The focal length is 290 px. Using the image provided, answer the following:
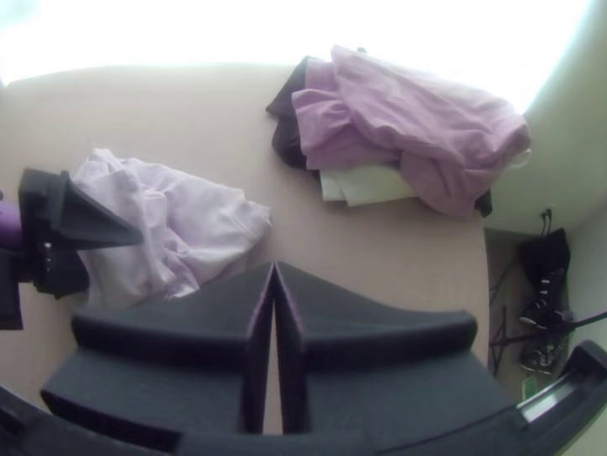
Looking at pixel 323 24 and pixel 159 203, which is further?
pixel 323 24

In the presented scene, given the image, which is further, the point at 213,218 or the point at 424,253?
the point at 424,253

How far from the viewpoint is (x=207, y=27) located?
497mm

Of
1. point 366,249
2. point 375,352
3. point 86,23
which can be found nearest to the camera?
point 375,352

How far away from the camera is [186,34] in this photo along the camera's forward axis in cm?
51.0

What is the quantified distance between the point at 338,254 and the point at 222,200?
14.4cm

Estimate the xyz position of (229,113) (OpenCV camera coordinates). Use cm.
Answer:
(-11.0, -17.2, 40.4)

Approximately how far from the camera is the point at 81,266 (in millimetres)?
218

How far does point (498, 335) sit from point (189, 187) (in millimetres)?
1405

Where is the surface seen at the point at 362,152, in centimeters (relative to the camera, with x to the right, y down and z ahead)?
(6.7, -8.3, 31.4)

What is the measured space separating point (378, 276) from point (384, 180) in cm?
11.2

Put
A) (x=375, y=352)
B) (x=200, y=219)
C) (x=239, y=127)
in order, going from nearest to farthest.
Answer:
1. (x=375, y=352)
2. (x=200, y=219)
3. (x=239, y=127)

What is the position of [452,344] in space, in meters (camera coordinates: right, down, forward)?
(0.028, 0.022, 0.045)

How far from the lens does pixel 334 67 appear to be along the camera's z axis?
32.3 centimetres

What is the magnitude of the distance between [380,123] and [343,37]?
1.175 ft

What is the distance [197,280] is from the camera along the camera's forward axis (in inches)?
9.42

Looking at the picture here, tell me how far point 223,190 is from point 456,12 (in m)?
0.564

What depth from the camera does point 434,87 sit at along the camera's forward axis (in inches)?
12.44

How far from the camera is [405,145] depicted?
289 millimetres

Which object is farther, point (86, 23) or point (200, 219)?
point (86, 23)

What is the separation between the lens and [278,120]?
403 millimetres

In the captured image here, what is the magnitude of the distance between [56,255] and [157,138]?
0.243 metres

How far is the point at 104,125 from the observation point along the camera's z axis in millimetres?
385
